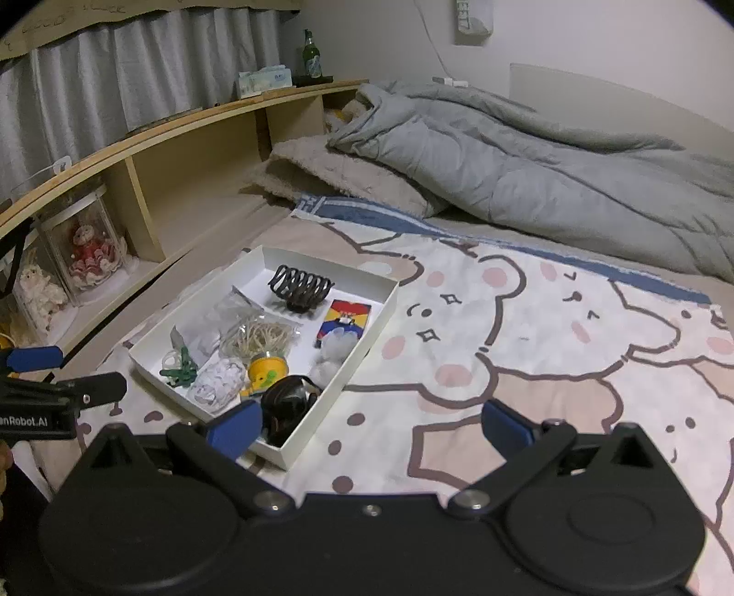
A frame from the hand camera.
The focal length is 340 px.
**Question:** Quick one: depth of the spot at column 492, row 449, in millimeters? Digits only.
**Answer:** 326

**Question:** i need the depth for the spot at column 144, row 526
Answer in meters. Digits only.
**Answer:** 0.040

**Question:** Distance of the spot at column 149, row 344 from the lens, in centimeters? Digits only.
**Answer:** 41.1

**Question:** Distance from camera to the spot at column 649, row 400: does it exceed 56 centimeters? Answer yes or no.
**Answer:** no

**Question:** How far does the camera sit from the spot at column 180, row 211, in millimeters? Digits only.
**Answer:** 887

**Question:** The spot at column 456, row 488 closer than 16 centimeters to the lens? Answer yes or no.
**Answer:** no

